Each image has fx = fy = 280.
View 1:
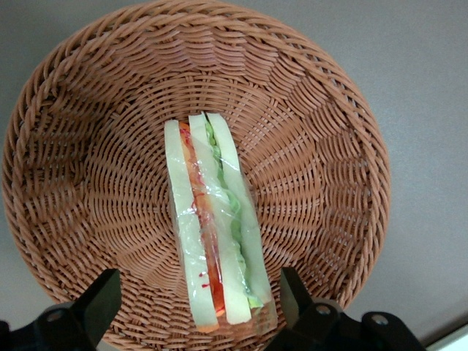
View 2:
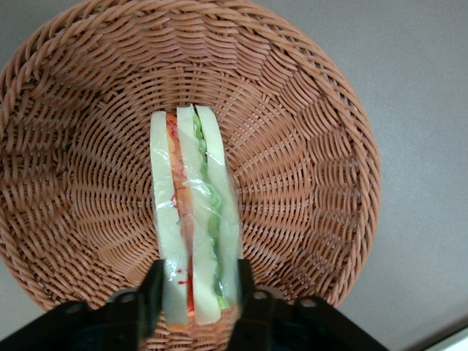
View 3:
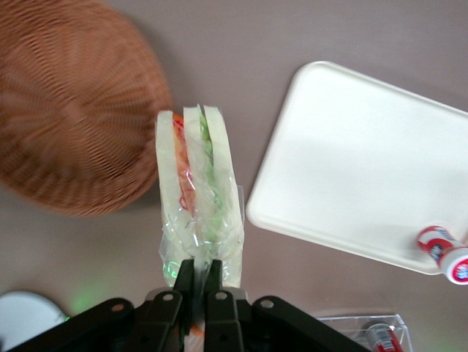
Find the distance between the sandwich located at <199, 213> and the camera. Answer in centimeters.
17.9 centimetres.
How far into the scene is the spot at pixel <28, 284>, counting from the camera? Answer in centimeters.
54.0 centimetres.
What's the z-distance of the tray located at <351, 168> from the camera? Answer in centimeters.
44.2 centimetres.
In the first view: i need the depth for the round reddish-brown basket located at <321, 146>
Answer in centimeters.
23.2 centimetres.
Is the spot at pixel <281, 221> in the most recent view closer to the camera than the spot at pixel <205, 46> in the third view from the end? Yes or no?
No.
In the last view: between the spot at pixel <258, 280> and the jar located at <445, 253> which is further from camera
The spot at pixel <258, 280>.
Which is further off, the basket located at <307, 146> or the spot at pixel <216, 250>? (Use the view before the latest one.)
The basket located at <307, 146>.
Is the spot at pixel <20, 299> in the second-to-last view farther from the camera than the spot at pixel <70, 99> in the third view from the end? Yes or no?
Yes.
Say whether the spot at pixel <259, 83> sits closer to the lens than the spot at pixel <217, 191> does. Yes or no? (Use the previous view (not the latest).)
No.
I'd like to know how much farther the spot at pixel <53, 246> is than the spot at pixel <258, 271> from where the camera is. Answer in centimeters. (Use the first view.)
8.6 centimetres.
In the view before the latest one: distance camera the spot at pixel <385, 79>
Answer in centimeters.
22.5 centimetres.
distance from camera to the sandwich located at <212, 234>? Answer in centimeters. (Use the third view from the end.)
16.1 centimetres.
